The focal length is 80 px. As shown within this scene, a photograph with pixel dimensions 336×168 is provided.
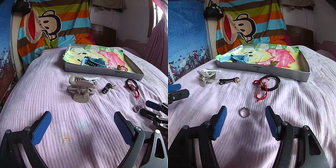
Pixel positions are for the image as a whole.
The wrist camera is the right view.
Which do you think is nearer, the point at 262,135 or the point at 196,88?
the point at 262,135

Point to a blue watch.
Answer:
(237,59)

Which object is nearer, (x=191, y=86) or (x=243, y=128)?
(x=243, y=128)

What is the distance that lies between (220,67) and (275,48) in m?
0.30

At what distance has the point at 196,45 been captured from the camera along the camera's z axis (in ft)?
2.44

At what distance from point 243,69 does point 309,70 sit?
0.699ft

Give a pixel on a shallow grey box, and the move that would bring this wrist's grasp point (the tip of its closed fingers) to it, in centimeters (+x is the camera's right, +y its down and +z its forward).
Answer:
(283, 74), offset (10.1, -7.0, 8.9)

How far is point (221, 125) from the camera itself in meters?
0.08

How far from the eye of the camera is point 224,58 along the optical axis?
0.27 m

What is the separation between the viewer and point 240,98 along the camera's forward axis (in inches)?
6.41

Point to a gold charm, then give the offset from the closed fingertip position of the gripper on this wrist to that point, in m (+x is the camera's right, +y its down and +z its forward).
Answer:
(237, 80), offset (-0.029, -0.051, 0.085)

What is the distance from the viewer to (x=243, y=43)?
1.20 m

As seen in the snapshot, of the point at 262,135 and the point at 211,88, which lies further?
the point at 211,88

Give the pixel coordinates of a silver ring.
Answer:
(244, 112)

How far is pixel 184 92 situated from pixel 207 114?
65 mm

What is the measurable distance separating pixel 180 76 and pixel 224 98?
2.781 ft

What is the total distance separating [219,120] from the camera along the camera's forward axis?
0.08 m

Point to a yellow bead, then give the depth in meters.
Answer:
[273,62], 0.259 meters

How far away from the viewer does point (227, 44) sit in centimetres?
118.4

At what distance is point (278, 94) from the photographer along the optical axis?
15.6cm

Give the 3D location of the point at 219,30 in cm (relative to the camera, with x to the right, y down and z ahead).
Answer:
(-56.7, -99.1, 111.8)

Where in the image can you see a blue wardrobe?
[173, 38]

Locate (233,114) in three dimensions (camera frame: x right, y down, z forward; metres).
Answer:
(-0.033, 0.056, 0.137)
